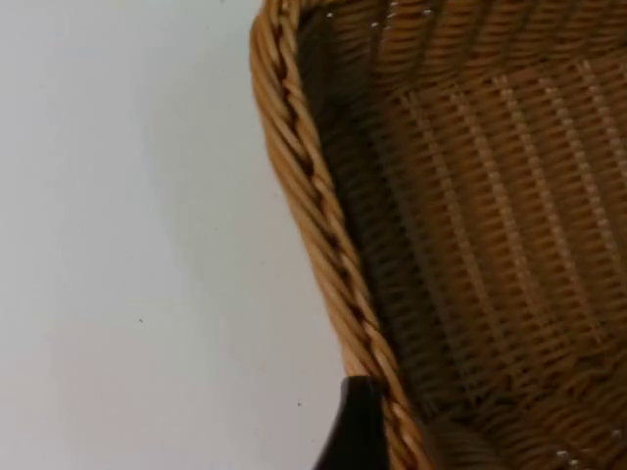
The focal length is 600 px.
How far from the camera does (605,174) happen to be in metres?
0.281

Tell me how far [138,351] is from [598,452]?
0.555 ft

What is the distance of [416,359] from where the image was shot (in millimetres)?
245

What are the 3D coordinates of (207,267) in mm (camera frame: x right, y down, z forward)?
(-44, 9, 241)

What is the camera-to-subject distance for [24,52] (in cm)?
24.2

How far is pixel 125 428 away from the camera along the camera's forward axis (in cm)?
22.2

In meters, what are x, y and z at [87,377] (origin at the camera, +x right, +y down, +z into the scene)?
(-0.084, 0.048, 0.222)

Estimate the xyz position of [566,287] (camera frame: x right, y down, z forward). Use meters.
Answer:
(0.110, 0.018, 0.267)

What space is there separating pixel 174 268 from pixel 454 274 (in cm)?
11.6

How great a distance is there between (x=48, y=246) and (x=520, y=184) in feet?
0.654

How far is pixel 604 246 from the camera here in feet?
0.901

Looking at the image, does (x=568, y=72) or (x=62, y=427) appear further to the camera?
(x=568, y=72)

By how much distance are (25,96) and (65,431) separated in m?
0.129

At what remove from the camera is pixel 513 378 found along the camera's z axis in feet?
0.825

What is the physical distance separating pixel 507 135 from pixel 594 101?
0.162 feet

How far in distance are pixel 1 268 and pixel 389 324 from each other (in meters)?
0.149

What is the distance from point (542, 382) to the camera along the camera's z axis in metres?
0.252

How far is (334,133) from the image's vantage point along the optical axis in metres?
0.254

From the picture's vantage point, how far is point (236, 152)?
254 mm
